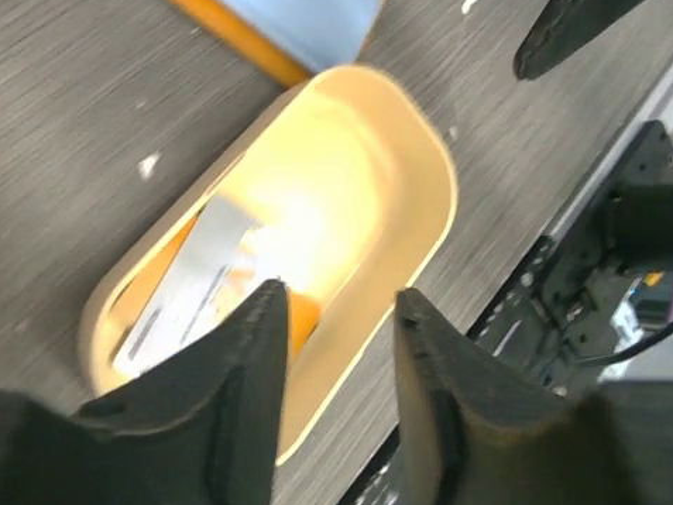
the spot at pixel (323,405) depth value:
0.273 m
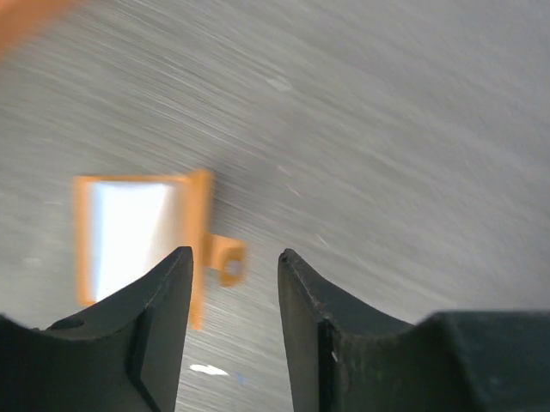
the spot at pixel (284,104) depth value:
0.309 m
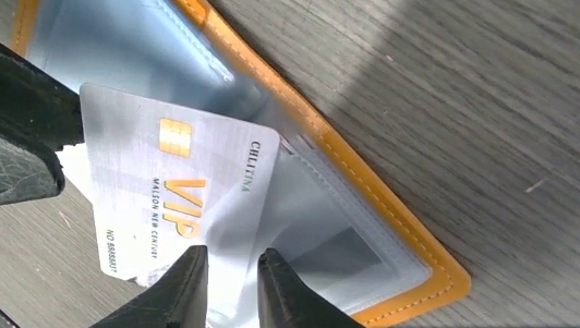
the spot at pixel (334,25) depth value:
0.114 m
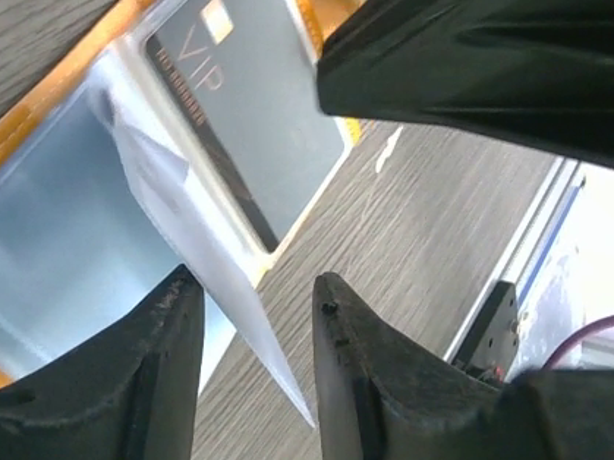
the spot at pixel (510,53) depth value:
0.120 m
